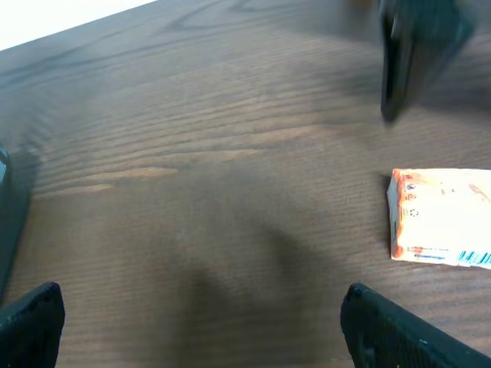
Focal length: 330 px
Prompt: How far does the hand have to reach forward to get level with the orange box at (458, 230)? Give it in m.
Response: 0.076 m.

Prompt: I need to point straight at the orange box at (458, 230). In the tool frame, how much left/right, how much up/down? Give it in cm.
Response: Right by 13.9 cm, down by 2.7 cm.

